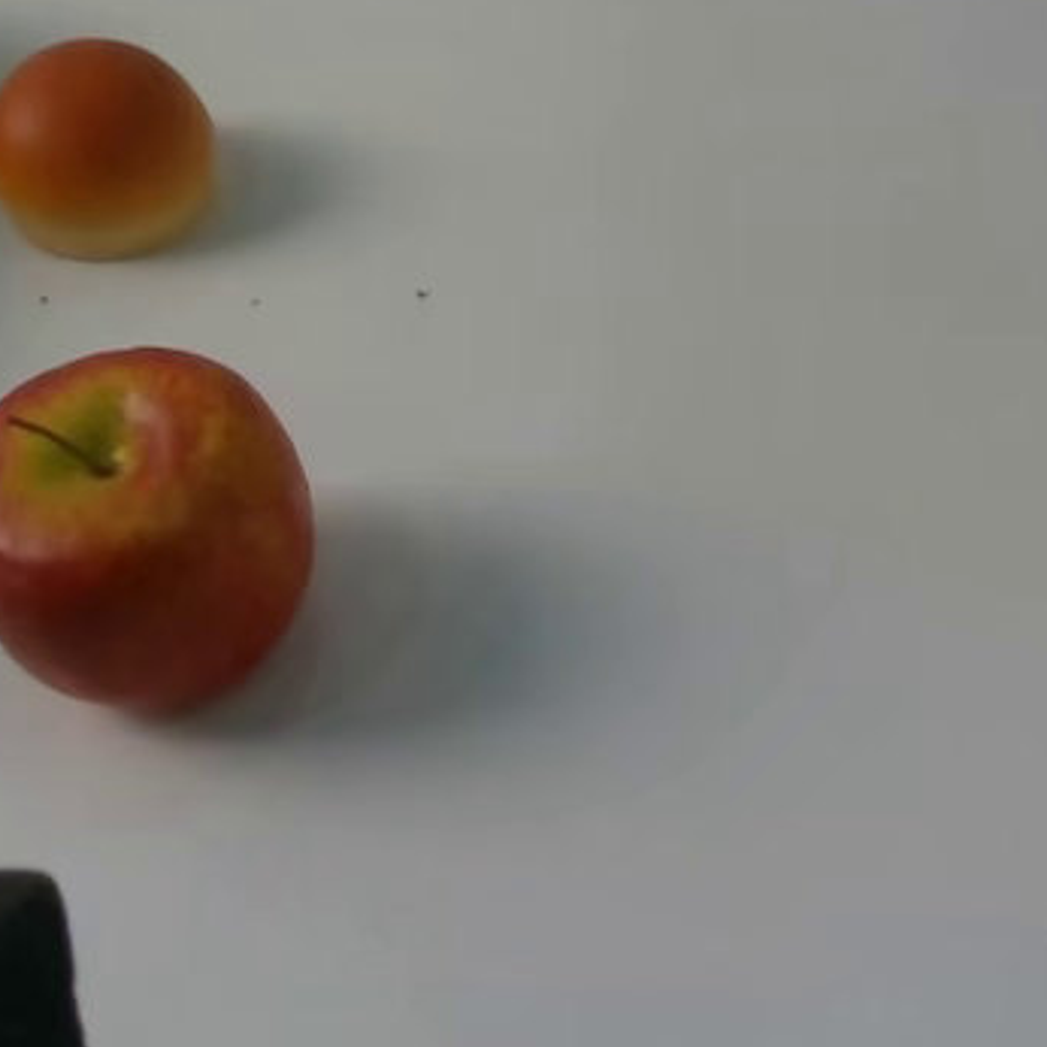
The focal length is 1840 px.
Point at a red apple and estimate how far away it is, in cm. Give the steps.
Location: (128, 494)
Opposite edges: (56, 370), (219, 695)
Apparent span = sqrt((219 - 56)^2 + (695 - 370)^2) = 364 px
Real span: about 8.3 cm
Depth = focal length * real span / apparent span = 1840 * 8.3 / 364 = 42.0 cm
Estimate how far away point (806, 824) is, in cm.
41.5
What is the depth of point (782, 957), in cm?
39.5
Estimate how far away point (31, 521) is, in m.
0.397
